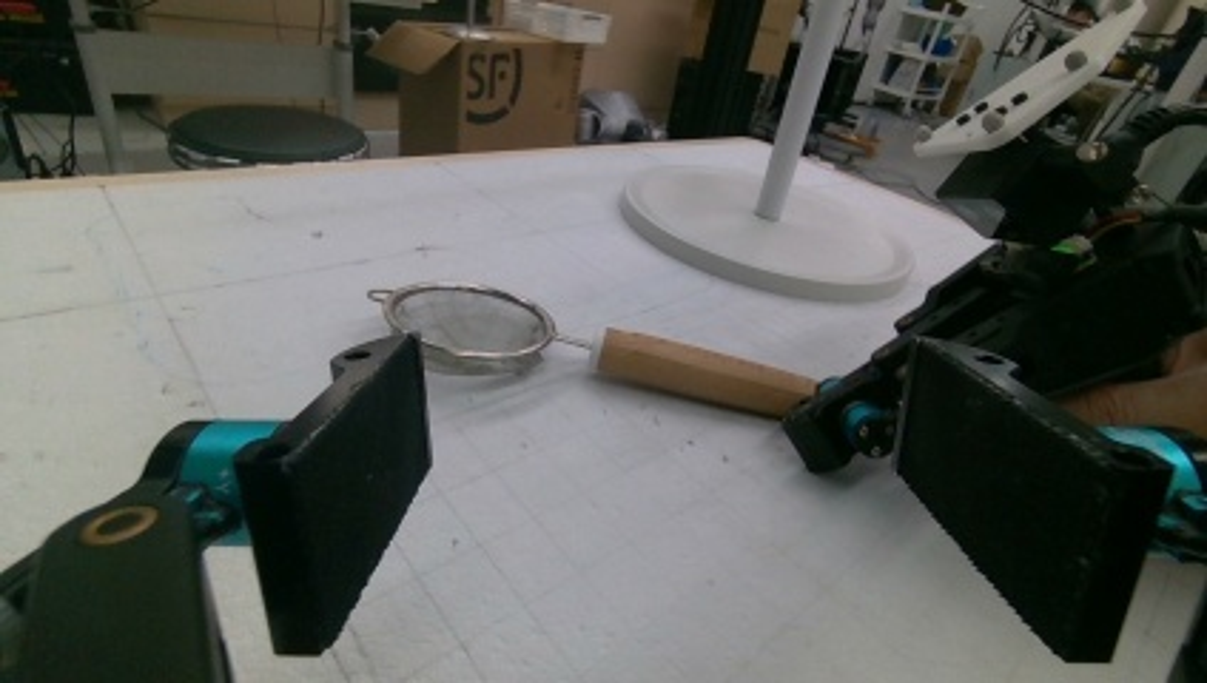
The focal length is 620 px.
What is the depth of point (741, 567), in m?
0.191
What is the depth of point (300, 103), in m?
1.800
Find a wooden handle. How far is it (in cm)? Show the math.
Pixel: (690, 371)
Endpoints: (698, 399), (709, 352)
Size in the image = sqrt((709 - 698)**2 + (399 - 352)**2) = 48 px
Real size ~ 2.0 cm
Distance from the camera = focal length * real size / size in the image = 620 * 2.0 / 48 = 25.8 cm
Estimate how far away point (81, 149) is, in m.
1.691
